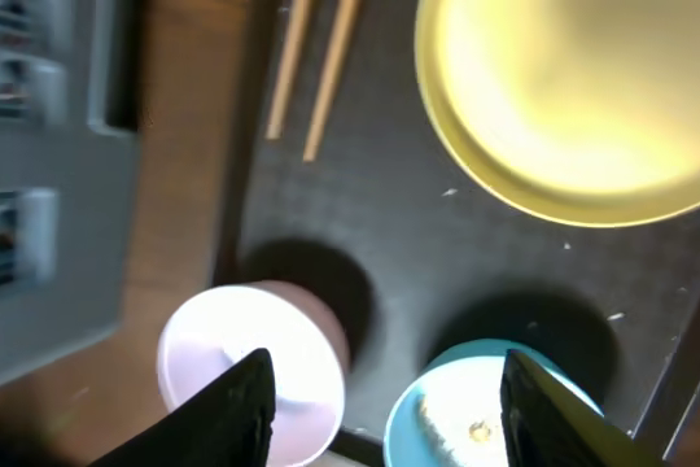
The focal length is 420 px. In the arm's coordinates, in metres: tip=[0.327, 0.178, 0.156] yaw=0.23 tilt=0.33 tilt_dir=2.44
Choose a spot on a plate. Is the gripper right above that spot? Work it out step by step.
Plate: pixel (608, 105)
Where the gripper would land: (438, 246)
Gap right in the picture ≈ 0.086 m
Gap up in the picture ≈ 0.078 m
Picture right, in the arm's axes = (cos(yaw), sin(yaw)) = (cos(0.23), sin(0.23)) = (0.974, 0.228)
Picture up, in the arm's axes = (-sin(yaw), cos(yaw)) = (-0.228, 0.974)
Move = gap right · picture right + gap up · picture up = 0.086 · (0.974, 0.228) + 0.078 · (-0.228, 0.974) = (0.066, 0.096) m
Goal = tip + move = (0.327, 0.178) + (0.066, 0.096) = (0.393, 0.274) m
Distance to move = √(0.066² + 0.096²) = 0.116 m
Lined up (within 0.02 m)? 0.116 ≥ 0.02, so no
